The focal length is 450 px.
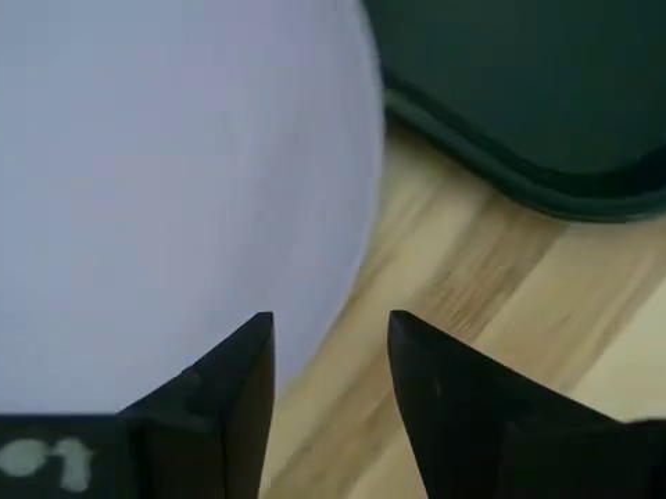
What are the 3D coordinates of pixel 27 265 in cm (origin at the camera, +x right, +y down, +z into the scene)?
(-13.8, 0.7, 19.0)

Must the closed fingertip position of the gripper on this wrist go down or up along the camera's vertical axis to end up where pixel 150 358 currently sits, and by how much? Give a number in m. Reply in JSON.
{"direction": "down", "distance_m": 0.028}

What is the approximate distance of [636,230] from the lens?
201 mm

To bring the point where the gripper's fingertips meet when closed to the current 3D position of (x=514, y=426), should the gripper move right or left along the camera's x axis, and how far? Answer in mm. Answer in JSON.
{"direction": "right", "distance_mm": 22}

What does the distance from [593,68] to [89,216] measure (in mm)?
228

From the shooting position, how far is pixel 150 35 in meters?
0.190

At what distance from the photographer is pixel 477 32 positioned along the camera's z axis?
202 mm

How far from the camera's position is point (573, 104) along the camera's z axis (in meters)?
0.200

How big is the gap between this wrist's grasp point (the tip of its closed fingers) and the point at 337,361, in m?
0.093

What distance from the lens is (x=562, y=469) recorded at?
0.051m

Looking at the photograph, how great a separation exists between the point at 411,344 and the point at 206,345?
0.414 feet

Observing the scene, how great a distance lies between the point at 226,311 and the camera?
19.3 cm

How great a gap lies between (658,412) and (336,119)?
0.182 meters

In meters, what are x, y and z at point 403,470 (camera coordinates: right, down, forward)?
(0.030, 0.096, 0.196)

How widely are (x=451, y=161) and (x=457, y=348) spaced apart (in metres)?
0.132

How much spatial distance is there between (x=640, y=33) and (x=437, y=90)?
0.289 ft

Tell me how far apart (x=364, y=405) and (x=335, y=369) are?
0.79 inches

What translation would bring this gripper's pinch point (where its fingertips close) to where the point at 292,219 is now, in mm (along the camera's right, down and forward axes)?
(-19, -33, 82)

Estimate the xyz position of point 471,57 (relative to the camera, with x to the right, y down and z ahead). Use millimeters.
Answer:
(59, -84, 201)

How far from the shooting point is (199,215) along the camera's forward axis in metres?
0.193

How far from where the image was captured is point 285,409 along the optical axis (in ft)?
0.645

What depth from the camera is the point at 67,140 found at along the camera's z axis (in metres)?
0.192
